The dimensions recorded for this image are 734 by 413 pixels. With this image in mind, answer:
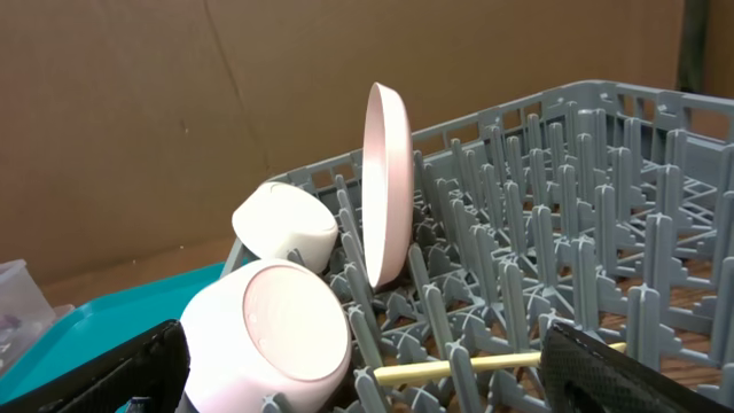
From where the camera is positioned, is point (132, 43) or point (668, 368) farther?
point (132, 43)

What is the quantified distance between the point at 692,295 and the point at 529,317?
0.400ft

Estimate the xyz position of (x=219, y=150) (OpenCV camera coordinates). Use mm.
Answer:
(-232, -87, 599)

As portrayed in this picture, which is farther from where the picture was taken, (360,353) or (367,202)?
(367,202)

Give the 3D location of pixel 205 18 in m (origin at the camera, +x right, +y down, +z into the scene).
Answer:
(-0.219, -0.259, 0.514)

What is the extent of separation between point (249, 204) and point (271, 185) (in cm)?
3.3

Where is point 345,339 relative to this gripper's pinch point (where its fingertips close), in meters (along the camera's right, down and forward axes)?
(-0.012, 0.060, 0.167)

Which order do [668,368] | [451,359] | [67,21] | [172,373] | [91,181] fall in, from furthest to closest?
[91,181], [67,21], [668,368], [451,359], [172,373]

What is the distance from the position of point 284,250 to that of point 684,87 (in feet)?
2.192

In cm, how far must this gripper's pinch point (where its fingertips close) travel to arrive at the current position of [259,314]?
15.1

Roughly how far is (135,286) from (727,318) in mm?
692

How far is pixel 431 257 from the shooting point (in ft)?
1.289

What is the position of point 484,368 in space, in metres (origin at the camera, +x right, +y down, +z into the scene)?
(0.080, 0.108, 0.243)

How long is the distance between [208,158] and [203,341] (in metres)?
0.446

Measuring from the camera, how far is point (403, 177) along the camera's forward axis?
0.268m

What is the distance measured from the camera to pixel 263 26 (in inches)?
20.52

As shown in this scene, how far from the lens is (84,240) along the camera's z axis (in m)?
0.665

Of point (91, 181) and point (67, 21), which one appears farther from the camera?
point (91, 181)

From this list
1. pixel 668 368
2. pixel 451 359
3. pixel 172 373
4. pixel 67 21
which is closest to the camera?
pixel 172 373

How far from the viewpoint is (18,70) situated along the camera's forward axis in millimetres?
535

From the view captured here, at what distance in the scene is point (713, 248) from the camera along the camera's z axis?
0.305m

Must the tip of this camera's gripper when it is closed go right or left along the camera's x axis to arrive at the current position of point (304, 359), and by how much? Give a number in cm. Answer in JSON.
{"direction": "left", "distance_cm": 3.6}

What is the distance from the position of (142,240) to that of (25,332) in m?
0.209

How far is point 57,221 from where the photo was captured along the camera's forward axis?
647 mm

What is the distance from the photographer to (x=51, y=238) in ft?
2.167

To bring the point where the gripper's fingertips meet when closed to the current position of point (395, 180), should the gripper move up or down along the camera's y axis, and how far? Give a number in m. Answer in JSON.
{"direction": "up", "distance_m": 0.052}

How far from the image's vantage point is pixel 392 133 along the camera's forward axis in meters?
0.272
